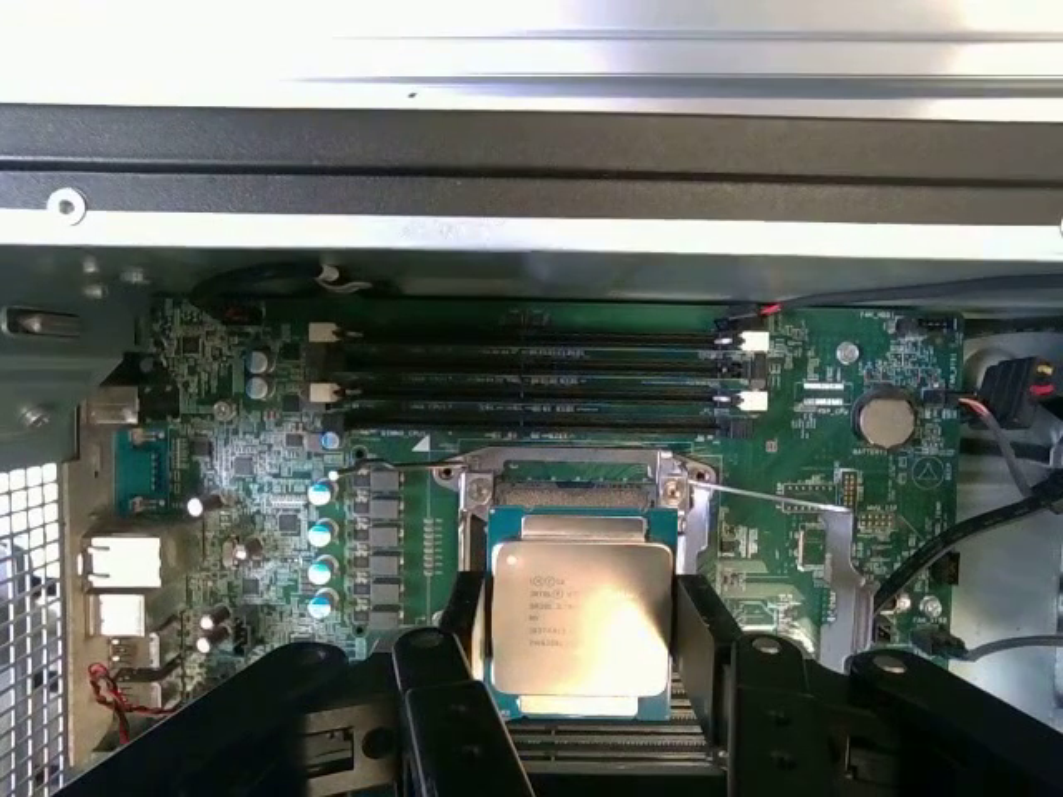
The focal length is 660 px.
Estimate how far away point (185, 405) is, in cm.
24.2
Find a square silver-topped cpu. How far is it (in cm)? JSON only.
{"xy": [582, 610], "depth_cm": 14.1}
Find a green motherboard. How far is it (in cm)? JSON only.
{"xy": [238, 432], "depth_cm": 24.2}
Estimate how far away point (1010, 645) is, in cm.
19.8
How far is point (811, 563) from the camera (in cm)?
24.5
